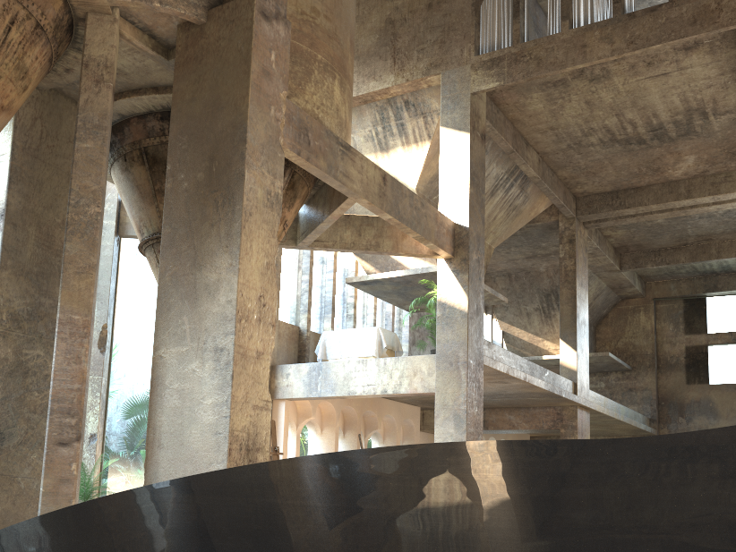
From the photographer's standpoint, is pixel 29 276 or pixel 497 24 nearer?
pixel 29 276

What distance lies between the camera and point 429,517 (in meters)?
0.80

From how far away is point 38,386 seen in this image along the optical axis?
31.5 feet

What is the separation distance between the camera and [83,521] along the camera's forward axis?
38.6 inches

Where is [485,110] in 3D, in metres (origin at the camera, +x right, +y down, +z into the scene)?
(2.24, -3.12, 15.56)

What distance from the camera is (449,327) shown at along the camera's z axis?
45.8 ft

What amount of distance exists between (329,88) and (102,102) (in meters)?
3.82

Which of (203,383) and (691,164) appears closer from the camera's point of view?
(203,383)

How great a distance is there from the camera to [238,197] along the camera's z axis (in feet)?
25.7

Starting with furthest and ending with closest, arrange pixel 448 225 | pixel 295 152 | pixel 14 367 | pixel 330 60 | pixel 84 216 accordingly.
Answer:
1. pixel 448 225
2. pixel 330 60
3. pixel 295 152
4. pixel 14 367
5. pixel 84 216

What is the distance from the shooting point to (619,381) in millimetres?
28368

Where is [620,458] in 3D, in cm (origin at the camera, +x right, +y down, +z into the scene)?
(32, 23, 99)

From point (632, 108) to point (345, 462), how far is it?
1674 cm

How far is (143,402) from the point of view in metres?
52.2

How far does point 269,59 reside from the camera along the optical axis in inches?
333

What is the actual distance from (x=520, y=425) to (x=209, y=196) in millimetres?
14290

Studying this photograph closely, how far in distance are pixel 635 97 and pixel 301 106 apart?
829cm

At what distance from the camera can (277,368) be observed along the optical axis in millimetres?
16185

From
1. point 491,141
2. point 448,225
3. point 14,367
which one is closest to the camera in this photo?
point 14,367

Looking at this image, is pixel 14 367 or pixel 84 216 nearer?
pixel 84 216

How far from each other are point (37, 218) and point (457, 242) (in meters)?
7.28

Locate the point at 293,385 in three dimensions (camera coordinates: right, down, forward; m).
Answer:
(-1.52, 2.22, 15.87)

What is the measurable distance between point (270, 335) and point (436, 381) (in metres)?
6.44
